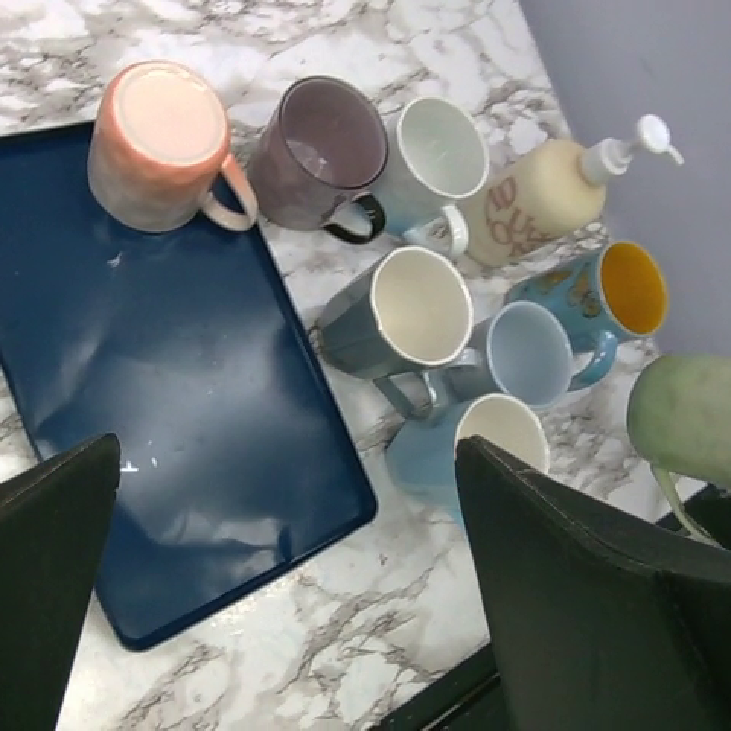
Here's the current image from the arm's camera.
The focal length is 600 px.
Say how far the tool tip is from the green mug at (x=708, y=418).
(A) 17.8cm
(B) 34.7cm
B
Need to know: does aligning with the dark blue tray at (x=160, y=341) require a leftward move of the jaws?
(A) Yes
(B) No
A
Is the tool tip left of the pink mug at (x=160, y=143)?
(A) No
(B) Yes
A
Tell me the along-axis distance from the gripper's tips to the pink mug at (x=160, y=143).
(A) 12.9cm
(B) 55.1cm
(C) 26.7cm
C
